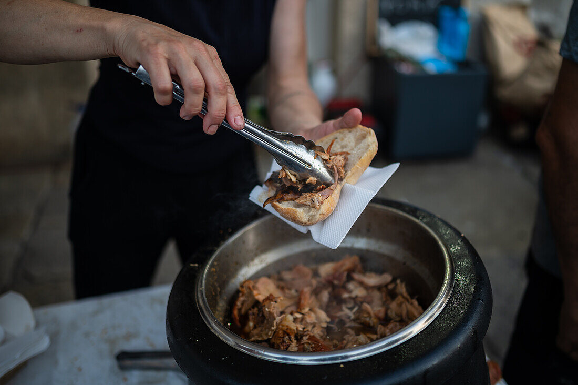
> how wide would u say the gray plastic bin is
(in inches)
About 14 in.
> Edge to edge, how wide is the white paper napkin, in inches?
About 6 in.
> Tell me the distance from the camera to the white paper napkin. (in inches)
About 27 in.
